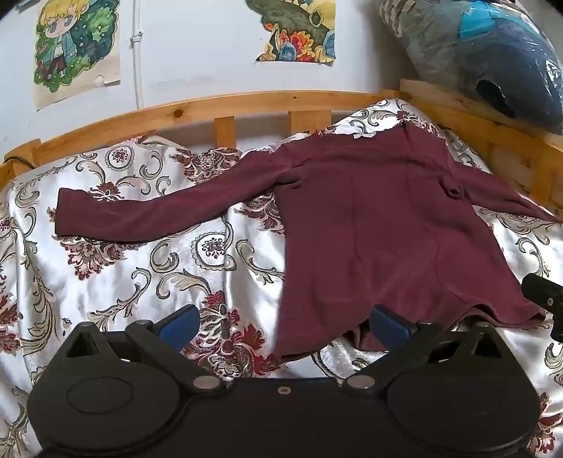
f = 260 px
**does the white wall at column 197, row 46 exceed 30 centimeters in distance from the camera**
Yes.

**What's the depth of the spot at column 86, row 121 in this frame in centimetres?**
Approx. 46.5 centimeters.

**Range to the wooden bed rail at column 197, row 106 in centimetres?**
Approx. 51.7 centimeters.

